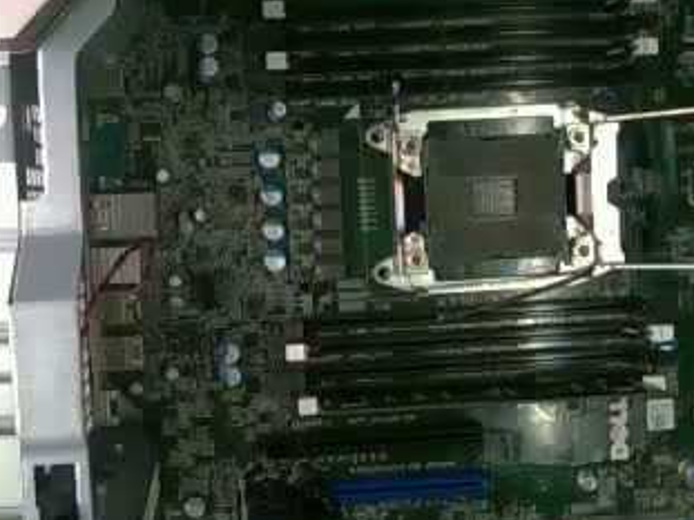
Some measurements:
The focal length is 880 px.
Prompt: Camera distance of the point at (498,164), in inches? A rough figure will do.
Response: Approx. 14 in.

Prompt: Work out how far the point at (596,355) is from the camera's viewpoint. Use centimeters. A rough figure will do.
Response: Approx. 38 cm.

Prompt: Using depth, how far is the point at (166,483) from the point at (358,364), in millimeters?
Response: Approx. 93 mm.

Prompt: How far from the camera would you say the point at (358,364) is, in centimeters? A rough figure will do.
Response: Approx. 36 cm.

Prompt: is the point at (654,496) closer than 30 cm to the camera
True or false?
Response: False.

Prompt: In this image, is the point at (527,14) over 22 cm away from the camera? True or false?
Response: True.

